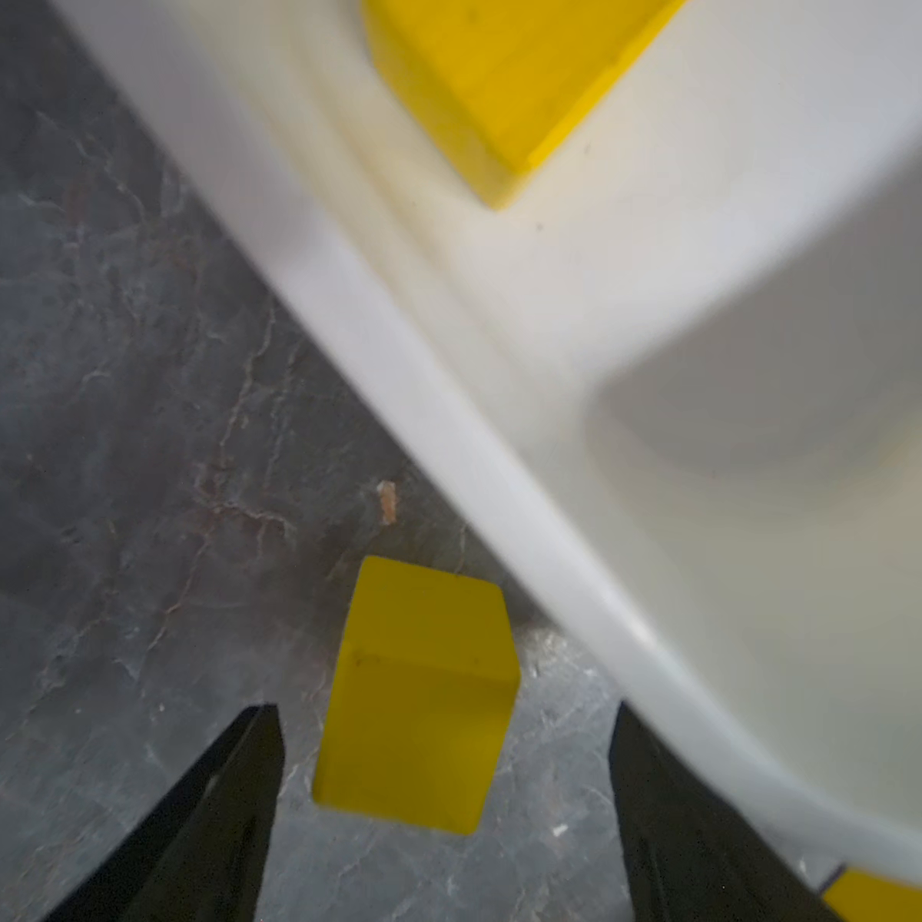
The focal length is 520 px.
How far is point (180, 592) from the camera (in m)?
0.11
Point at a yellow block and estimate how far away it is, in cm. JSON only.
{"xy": [428, 674], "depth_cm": 8.1}
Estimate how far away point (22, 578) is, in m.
0.11
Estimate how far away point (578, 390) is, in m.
0.10
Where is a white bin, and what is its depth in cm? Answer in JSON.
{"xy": [781, 382], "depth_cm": 9.6}
